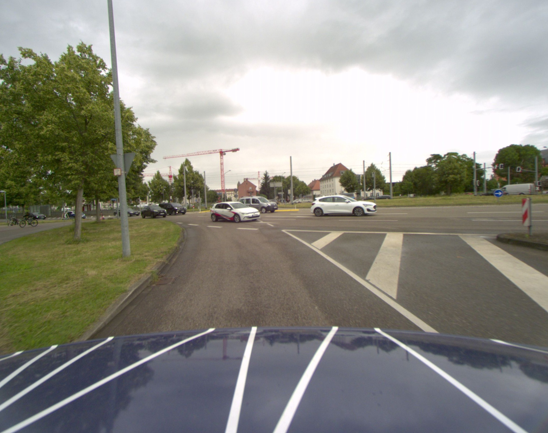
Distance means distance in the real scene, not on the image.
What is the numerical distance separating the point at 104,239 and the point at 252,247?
8.70 metres

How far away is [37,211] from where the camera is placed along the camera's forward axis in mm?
52429

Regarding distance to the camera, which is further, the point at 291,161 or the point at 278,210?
the point at 291,161

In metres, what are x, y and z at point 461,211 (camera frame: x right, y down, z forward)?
(12.63, -0.40, 17.39)

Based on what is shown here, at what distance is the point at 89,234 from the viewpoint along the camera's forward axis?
14.6m

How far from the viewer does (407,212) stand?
59.1 feet

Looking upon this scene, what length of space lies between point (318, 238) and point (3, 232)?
1004 inches

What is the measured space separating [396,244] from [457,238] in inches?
93.5

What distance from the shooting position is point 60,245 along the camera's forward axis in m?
10.3

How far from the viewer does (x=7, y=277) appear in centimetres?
568

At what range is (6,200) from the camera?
1365 inches

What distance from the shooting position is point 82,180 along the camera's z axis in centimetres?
986

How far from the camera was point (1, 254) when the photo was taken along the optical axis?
8.54m

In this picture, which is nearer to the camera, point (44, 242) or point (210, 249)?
point (210, 249)

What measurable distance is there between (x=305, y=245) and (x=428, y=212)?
43.1 ft

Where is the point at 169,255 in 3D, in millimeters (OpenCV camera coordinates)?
(-3236, 1194, 7120)

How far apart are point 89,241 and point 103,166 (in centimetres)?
405

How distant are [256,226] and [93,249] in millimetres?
8405

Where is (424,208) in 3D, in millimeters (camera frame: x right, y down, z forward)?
(11830, -666, 20147)

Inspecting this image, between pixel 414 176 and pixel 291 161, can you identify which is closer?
pixel 291 161

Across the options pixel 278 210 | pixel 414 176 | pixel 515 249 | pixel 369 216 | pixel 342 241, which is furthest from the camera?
pixel 414 176

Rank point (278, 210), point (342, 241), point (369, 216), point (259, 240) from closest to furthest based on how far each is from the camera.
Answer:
point (342, 241) < point (259, 240) < point (369, 216) < point (278, 210)

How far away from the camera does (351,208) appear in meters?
16.1
